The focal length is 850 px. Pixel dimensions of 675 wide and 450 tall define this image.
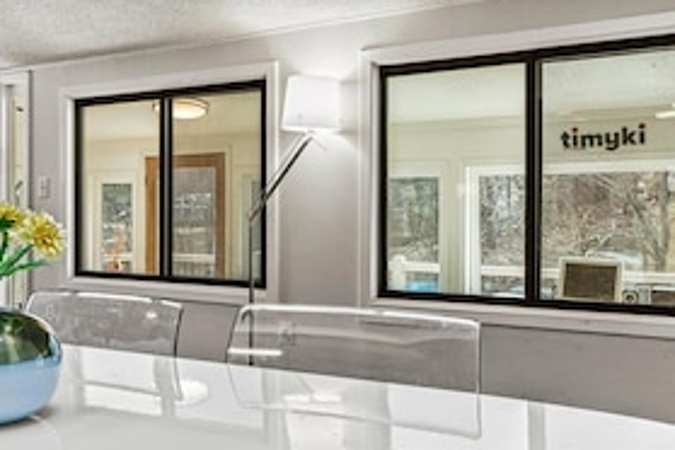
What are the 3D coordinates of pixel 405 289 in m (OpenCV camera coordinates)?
(0.32, 0.32, 4.37)

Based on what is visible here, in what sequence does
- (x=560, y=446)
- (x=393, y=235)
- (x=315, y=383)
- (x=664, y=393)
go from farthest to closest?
(x=393, y=235), (x=664, y=393), (x=315, y=383), (x=560, y=446)

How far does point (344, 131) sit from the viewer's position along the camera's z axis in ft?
14.6

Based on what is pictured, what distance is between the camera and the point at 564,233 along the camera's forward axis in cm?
400

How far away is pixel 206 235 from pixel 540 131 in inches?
78.8

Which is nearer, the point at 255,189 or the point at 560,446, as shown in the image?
the point at 560,446

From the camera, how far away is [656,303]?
150 inches

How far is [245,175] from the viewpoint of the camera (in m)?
4.86

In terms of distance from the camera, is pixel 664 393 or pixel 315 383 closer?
pixel 315 383

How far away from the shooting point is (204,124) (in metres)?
5.01

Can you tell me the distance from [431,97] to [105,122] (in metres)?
2.21

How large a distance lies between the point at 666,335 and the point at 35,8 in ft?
11.3

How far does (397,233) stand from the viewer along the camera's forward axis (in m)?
4.41

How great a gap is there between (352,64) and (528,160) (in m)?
1.02

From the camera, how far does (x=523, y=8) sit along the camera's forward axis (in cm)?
399

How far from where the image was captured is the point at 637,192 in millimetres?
3854

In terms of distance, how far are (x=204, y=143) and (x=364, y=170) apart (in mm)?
1115

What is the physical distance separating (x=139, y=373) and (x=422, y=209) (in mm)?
2965

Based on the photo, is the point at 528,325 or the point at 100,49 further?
the point at 100,49

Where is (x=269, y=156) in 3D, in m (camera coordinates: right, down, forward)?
(-0.39, -0.39, 4.71)

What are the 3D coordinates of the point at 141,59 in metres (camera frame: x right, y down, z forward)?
(-1.21, -1.03, 5.11)

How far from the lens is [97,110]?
5361 millimetres

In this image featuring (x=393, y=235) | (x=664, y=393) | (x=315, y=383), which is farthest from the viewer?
(x=393, y=235)
